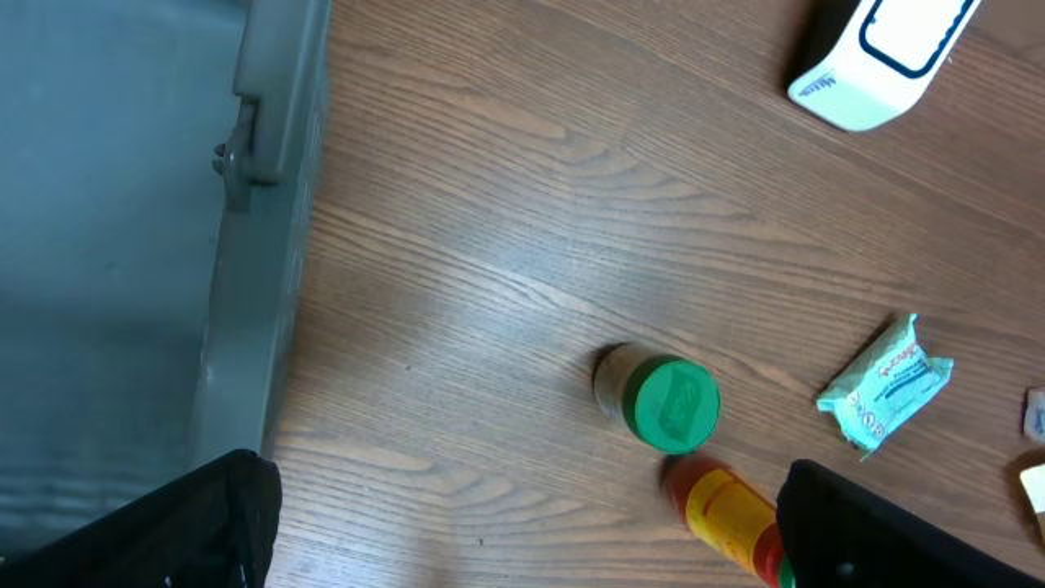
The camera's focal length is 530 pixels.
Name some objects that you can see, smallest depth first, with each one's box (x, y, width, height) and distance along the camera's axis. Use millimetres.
gray plastic bin: [0, 0, 330, 557], 361 mm
jar with green lid: [593, 343, 129, 111], 364 mm
red and yellow bottle: [665, 456, 129, 132], 400 mm
light blue snack packet: [816, 314, 138, 140], 477 mm

